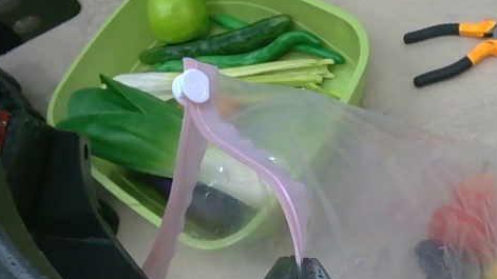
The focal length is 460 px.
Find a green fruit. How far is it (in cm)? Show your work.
Position in the image: (175, 3)
Opposite edges: (148, 14), (208, 14)
Size in pixels = 208 - 148 = 60 px
True size ≈ 7.4 cm
Depth = focal length × true size / size in pixels = 460 × 7.4 / 60 = 56.7 cm
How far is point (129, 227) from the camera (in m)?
0.541
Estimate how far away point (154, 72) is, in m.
0.597
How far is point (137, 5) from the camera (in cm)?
59.7
